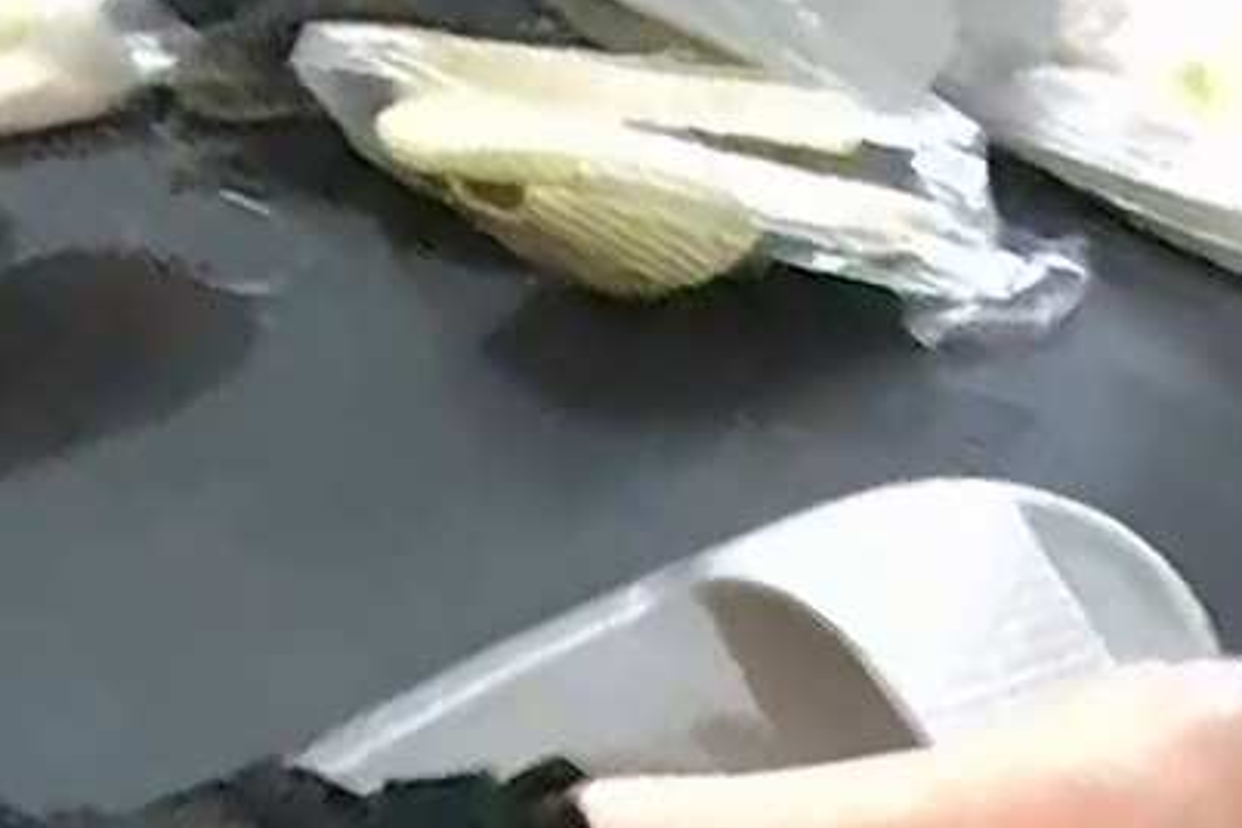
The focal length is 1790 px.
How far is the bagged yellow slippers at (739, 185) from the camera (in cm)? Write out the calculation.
Edges: (337, 125), (1076, 245)
True size ≈ 32.4 cm
Apparent size = √((1076 - 337)² + (245 - 125)²) = 749 px
Distance = focal length · true size / apparent size = 1790 · 32.4 / 749 = 77.4 cm
